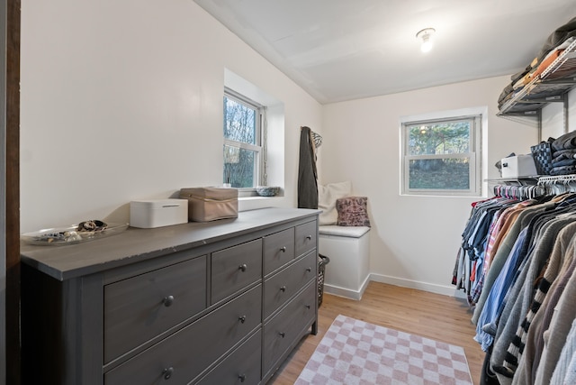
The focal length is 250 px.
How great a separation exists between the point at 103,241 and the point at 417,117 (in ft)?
9.93

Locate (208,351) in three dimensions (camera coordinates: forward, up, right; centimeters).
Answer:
(96, -62, -31)

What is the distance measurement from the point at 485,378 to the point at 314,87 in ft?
8.55

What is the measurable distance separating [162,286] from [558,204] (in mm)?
1925

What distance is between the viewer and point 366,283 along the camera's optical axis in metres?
2.83

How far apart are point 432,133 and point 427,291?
1.78 meters

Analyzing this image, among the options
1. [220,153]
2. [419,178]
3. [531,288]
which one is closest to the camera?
[531,288]

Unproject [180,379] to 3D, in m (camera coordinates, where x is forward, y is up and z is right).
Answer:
(0.85, -0.65, -0.37)

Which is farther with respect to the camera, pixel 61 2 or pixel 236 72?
pixel 236 72

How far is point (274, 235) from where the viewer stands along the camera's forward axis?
52.6 inches

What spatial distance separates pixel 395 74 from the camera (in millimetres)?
2350

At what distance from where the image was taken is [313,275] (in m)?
1.85

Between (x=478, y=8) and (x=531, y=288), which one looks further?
(x=478, y=8)

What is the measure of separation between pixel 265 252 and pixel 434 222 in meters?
2.22

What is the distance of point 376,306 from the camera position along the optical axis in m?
2.38

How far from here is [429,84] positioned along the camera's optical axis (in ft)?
8.43

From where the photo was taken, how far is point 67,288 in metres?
0.61

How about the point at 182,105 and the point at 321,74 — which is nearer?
the point at 182,105

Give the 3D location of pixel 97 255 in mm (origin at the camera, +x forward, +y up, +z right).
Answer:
(672, -172, -520)

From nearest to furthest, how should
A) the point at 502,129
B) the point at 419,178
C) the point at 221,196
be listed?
the point at 221,196 < the point at 502,129 < the point at 419,178

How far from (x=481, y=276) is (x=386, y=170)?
1.47 m

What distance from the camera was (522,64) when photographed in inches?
84.0

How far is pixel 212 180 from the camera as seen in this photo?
1.62m
